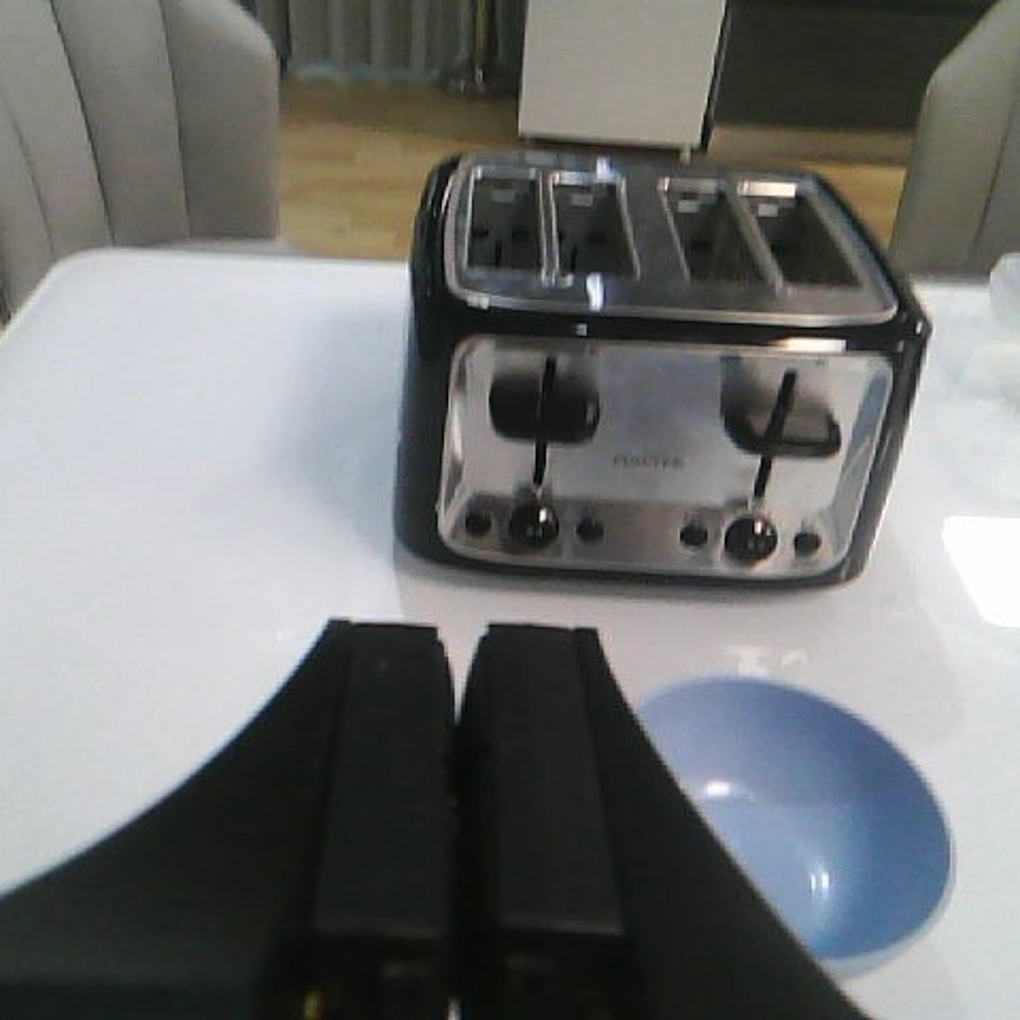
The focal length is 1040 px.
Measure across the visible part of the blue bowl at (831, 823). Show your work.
Real size ≈ 12.1 cm
Opposite edges: (719, 678), (916, 931)
Size in the image = √((916 − 719)² + (931 − 678)²) = 321 px
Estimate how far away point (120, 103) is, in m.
1.501
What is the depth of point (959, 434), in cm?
73.4
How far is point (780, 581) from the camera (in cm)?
56.1
